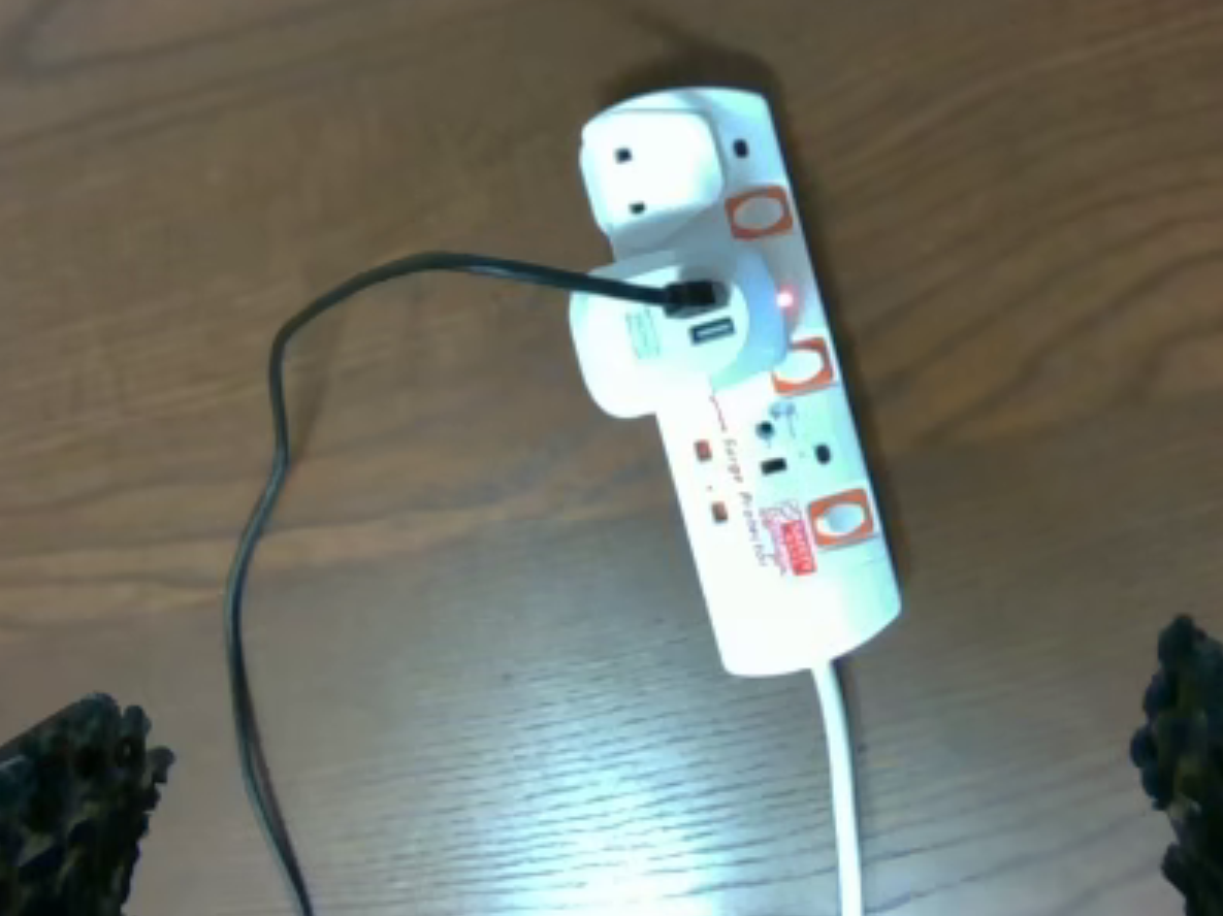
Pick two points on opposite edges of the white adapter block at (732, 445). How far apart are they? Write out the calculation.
Real size: about 20.5 cm
Opposite edges: (639, 100), (794, 671)
Size in pixels = sqrt((794 - 639)^2 + (671 - 100)^2) = 592 px
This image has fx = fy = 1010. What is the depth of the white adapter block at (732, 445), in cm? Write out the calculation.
Distance = focal length * real size / size in pixels = 1010 * 20.5 / 592 = 35.0 cm
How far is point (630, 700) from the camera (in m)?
0.388
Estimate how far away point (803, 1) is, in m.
0.365
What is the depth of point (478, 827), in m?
0.403
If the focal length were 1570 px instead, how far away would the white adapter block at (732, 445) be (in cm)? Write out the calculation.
Distance = focal length * real size / size in pixels = 1570 * 20.5 / 592 = 54.4 cm
